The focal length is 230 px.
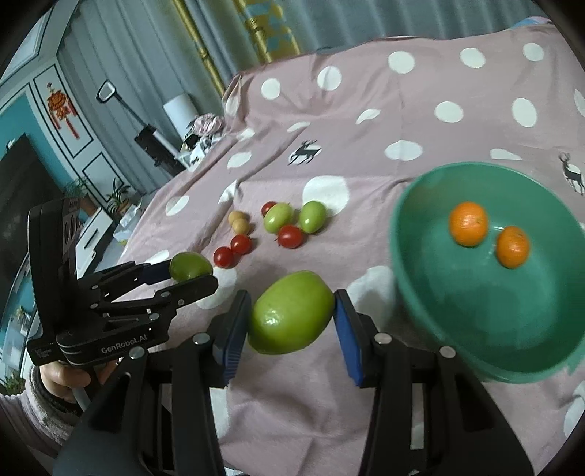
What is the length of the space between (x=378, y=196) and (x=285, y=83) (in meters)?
0.51

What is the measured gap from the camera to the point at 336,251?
254 millimetres

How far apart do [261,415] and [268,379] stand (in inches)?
1.76

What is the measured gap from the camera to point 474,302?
15.1 centimetres

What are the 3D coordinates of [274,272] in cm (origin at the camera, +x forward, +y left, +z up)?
(26.6, 2.3, -4.0)

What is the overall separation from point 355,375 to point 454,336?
0.459 feet

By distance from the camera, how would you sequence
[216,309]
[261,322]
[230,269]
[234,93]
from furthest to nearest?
[234,93], [230,269], [216,309], [261,322]

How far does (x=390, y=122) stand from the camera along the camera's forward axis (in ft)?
1.33

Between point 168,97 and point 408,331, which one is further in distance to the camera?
point 168,97

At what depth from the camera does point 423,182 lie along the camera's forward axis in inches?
7.03

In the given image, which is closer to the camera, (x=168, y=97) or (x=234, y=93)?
(x=234, y=93)

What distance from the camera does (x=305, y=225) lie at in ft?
0.90

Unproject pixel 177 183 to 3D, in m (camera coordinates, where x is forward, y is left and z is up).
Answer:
(0.550, 0.323, 0.154)

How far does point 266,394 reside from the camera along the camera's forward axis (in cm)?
14.4

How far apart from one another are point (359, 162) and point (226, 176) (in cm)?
30.5

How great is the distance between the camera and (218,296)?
26.9 cm

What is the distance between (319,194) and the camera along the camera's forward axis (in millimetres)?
313

